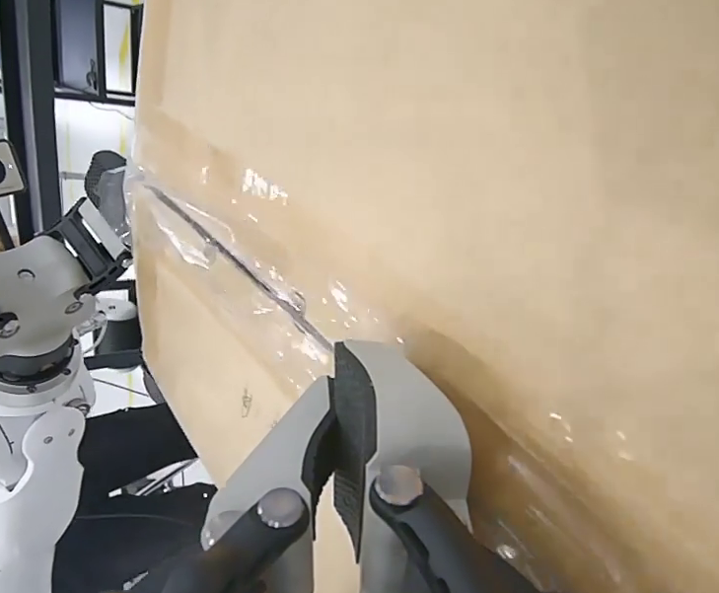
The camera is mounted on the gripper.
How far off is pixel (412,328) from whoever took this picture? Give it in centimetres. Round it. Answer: about 12 centimetres
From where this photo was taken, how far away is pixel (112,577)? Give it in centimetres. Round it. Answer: about 74 centimetres
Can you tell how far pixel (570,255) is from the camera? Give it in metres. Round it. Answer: about 0.10 metres
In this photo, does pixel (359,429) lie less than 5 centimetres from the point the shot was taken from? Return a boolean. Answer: false
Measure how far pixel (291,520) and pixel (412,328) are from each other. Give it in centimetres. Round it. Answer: about 6 centimetres
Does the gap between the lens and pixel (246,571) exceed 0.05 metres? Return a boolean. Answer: true
